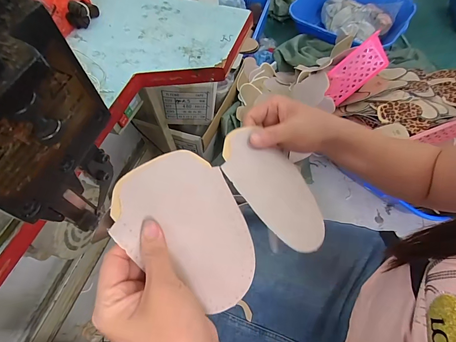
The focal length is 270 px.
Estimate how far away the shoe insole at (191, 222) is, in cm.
23.3
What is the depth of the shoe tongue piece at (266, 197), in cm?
27.8
